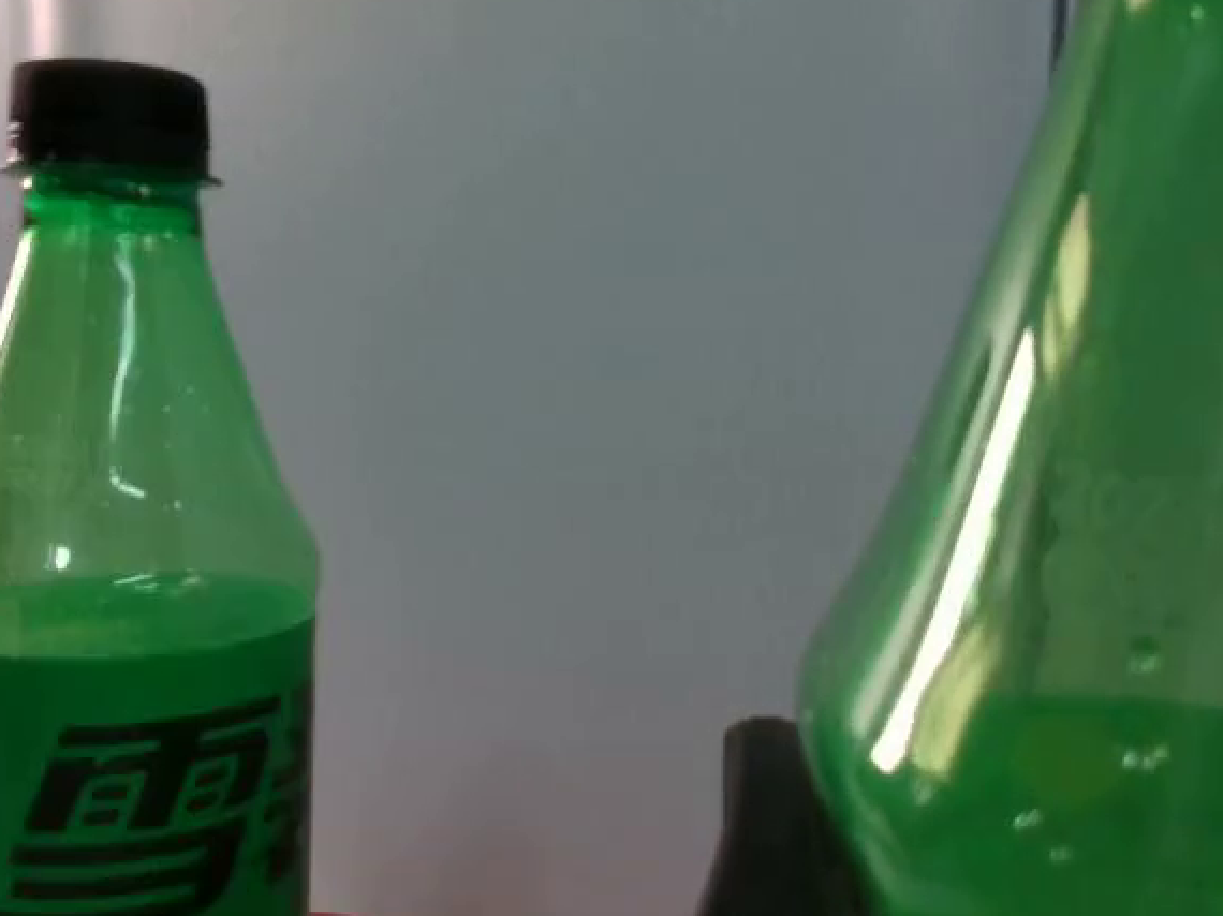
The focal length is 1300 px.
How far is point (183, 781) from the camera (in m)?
0.194
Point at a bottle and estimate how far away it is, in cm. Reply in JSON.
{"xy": [114, 563], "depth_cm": 19.3}
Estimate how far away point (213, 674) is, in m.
0.196
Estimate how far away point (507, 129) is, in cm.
34.7
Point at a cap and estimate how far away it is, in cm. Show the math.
Location: (78, 112)
Edge pixels: (107, 163), (113, 60)
Size in pixels = √((113 − 107)² + (163 − 60)²) = 103 px
Actual size ≈ 1.6 cm
Depth = focal length × actual size ÷ size in pixels = 1300 × 1.6 ÷ 103 = 20.2 cm
